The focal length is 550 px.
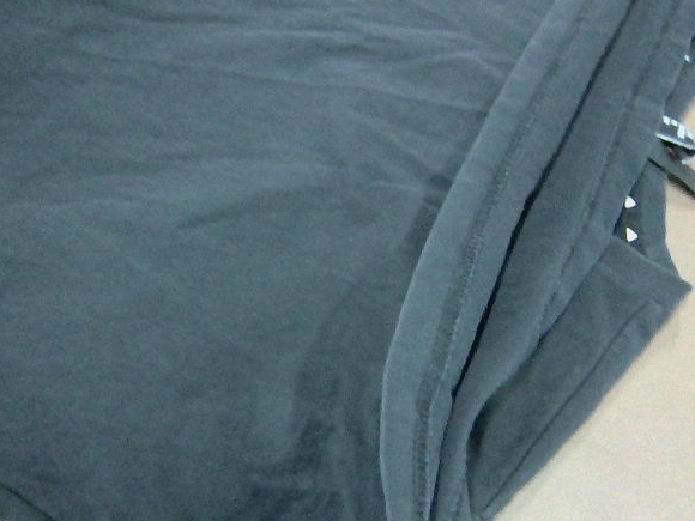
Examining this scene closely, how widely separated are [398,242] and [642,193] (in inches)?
5.09

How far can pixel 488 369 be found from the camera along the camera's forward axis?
0.724 feet

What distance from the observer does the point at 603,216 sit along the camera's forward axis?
25.4cm

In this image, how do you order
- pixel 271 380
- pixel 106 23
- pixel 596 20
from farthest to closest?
pixel 596 20 > pixel 106 23 > pixel 271 380

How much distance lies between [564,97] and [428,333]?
146 mm

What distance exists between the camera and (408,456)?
20.8cm

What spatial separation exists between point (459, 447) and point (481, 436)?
11 millimetres

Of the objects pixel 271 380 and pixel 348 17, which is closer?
pixel 271 380

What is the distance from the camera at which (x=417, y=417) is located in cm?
21.3

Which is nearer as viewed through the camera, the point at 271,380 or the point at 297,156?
the point at 271,380

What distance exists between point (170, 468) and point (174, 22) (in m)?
0.199

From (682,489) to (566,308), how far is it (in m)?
0.086

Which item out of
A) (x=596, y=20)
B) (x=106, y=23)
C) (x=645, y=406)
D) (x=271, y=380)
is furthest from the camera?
(x=596, y=20)

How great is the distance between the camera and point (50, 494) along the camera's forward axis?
183 millimetres

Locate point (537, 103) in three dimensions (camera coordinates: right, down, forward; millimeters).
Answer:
(94, -78, 272)

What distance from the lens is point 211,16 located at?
10.41 inches

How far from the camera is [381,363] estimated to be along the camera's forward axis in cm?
21.8

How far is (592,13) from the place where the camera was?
0.302 m

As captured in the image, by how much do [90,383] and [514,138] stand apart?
0.686 feet

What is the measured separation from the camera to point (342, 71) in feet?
0.865

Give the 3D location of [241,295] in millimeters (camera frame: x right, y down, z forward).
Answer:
(-42, 14, 219)

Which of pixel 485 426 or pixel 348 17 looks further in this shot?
pixel 348 17

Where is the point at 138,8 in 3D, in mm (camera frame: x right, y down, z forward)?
(-99, -119, 261)
